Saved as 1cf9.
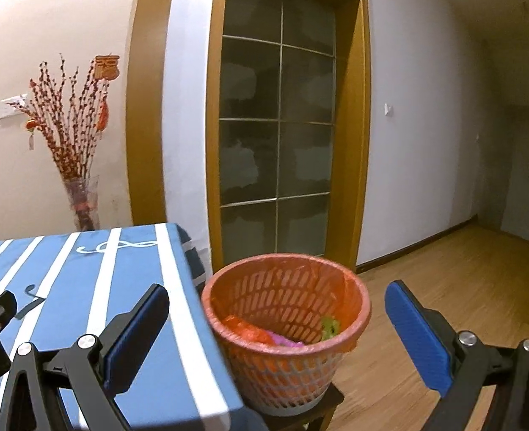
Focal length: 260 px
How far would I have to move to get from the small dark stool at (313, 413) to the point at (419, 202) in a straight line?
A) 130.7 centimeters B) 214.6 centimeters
B)
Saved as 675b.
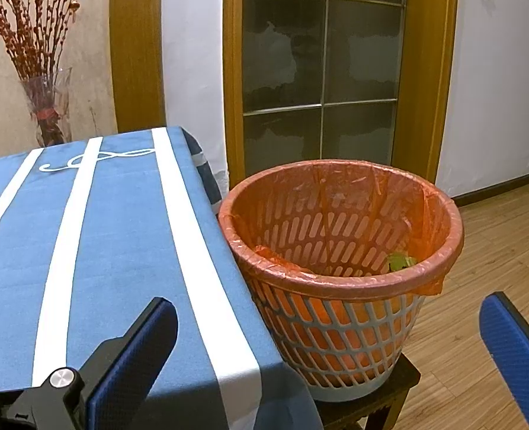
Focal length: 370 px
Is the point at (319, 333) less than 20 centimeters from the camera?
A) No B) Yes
A)
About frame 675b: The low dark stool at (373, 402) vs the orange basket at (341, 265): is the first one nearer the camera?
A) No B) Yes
B)
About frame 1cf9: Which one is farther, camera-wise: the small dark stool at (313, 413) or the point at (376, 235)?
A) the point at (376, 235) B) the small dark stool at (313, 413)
A)
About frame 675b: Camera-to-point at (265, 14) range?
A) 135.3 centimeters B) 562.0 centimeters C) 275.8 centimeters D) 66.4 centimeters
A)
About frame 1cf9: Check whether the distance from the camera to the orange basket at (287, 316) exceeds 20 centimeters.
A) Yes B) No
A)
